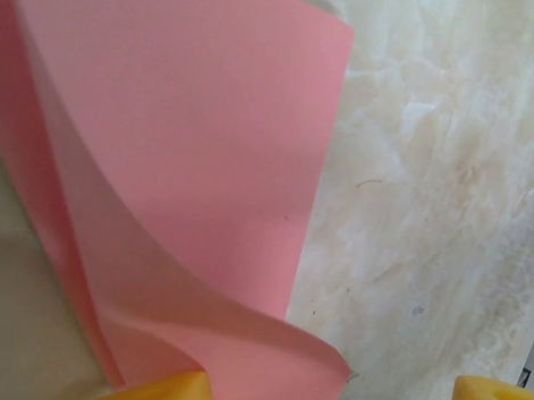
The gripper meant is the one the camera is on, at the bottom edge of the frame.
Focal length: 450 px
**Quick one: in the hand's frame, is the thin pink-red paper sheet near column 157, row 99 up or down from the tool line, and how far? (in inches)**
2.3 in up

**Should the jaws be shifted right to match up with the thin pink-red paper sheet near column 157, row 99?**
no

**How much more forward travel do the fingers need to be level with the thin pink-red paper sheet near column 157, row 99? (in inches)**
about 0.5 in

